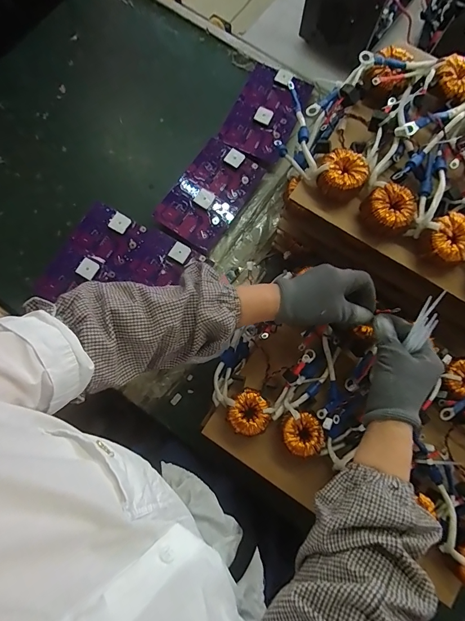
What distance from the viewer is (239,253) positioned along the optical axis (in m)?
0.64

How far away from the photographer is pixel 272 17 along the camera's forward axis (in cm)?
73.3

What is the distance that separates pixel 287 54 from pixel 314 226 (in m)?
0.51

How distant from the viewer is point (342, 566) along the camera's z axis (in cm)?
28.8

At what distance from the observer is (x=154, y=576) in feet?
0.72

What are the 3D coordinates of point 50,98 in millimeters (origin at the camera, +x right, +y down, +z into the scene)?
(-382, -444, 718)

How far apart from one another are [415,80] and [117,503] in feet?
1.93

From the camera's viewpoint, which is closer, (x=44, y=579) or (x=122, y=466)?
(x=44, y=579)

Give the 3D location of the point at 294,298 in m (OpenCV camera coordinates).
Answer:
(0.072, -0.013, 0.400)

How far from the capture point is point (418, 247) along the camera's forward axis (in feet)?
1.42

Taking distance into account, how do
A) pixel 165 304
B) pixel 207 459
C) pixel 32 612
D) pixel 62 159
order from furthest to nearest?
pixel 62 159, pixel 207 459, pixel 165 304, pixel 32 612

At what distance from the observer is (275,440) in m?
0.49

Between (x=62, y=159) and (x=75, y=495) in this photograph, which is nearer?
(x=75, y=495)

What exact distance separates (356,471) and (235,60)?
0.80m

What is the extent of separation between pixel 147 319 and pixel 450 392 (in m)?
0.42

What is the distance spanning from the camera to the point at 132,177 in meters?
0.68

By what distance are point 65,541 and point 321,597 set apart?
0.672 feet

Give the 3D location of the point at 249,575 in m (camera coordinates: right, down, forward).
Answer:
(0.019, 0.291, 0.376)

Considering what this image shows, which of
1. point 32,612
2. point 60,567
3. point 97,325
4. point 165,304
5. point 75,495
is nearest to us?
point 32,612

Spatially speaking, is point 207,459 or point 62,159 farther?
point 62,159

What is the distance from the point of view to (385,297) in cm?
51.2

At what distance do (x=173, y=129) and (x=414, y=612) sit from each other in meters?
0.77

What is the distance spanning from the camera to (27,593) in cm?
17.2
